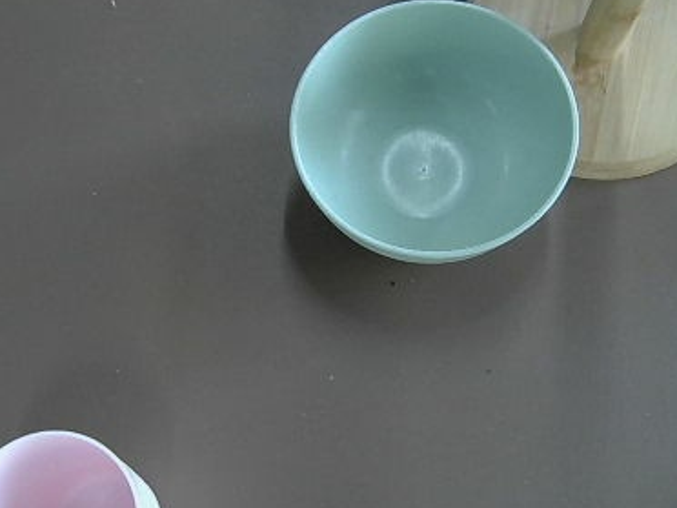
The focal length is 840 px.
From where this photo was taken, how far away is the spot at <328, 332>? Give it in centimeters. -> approx. 43 centimeters
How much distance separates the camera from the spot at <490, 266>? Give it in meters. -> approx. 0.44 meters
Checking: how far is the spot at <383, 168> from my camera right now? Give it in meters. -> approx. 0.45 meters
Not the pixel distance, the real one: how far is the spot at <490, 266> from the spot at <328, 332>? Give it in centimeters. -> approx. 9 centimeters
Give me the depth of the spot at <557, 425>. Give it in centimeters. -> approx. 41 centimeters
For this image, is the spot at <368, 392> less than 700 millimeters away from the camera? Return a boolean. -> true
